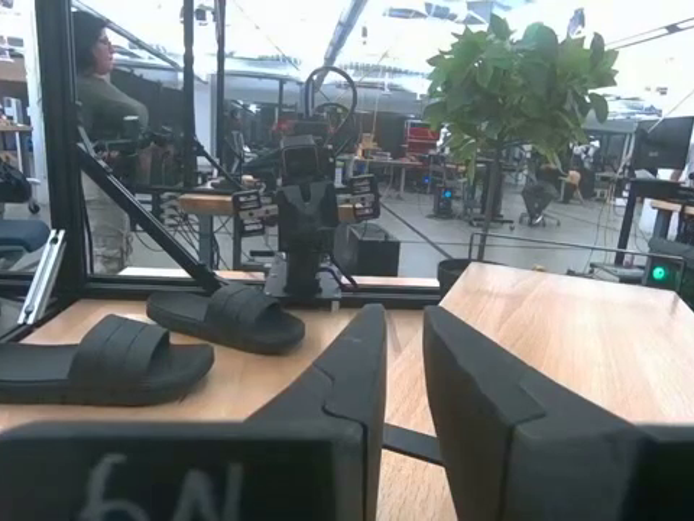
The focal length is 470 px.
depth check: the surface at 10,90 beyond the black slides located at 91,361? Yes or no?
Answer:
yes
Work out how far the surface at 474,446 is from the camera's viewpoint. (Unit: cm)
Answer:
7.3 cm
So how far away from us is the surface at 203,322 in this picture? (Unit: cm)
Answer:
61.3 cm
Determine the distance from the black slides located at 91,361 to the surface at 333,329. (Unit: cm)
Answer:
32.4 cm
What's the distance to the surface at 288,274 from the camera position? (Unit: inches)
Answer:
29.9 in
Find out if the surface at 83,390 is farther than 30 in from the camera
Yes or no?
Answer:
no
